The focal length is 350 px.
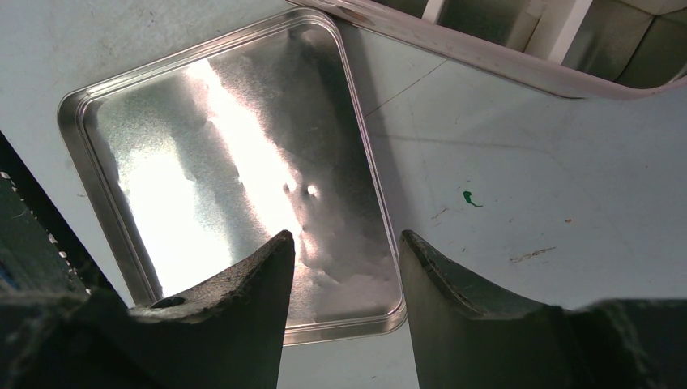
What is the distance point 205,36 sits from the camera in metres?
0.194

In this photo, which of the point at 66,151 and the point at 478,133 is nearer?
the point at 478,133

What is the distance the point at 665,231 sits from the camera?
0.176 meters

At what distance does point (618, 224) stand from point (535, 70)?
0.354ft

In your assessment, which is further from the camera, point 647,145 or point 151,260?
point 151,260

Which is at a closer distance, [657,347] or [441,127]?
[657,347]

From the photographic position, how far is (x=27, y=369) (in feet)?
0.102

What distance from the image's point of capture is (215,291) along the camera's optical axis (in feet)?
0.271

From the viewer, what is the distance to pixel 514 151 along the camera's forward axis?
7.07 inches

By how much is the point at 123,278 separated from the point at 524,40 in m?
0.293

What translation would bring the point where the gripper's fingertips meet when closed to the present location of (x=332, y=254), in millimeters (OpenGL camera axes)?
(-8, -19, -65)

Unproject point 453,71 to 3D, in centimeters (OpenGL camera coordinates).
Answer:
(5.4, 6.2, -17.5)

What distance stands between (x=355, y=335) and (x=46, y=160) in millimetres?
240

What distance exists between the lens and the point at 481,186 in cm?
18.7

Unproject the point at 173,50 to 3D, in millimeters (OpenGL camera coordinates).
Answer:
(-100, 83, -200)

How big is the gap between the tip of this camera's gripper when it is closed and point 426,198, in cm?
6.6

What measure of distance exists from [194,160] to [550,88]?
0.200 meters

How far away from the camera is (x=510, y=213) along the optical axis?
188 mm

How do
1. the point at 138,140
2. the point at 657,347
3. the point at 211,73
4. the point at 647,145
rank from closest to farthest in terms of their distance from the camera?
the point at 657,347, the point at 647,145, the point at 211,73, the point at 138,140

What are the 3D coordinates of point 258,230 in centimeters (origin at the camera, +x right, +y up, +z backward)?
(-5.6, -2.2, -21.9)

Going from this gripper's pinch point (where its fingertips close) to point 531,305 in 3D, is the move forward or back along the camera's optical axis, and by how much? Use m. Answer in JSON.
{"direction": "back", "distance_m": 0.078}

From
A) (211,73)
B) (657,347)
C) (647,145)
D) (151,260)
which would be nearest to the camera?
(657,347)

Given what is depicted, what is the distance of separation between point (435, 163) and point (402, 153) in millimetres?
19

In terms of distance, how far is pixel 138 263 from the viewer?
243 millimetres

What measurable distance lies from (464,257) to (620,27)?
0.131 meters

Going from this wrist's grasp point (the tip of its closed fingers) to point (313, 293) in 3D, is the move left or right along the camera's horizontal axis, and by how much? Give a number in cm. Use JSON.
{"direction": "left", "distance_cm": 2.0}

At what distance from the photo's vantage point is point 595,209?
0.179 meters
